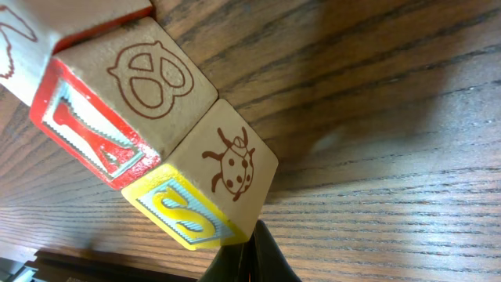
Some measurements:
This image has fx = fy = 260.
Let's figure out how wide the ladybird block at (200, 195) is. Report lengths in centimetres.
4.0
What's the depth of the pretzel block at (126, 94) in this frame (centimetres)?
5.8
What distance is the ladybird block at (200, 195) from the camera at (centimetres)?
6.3
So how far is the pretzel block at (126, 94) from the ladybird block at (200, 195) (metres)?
0.029
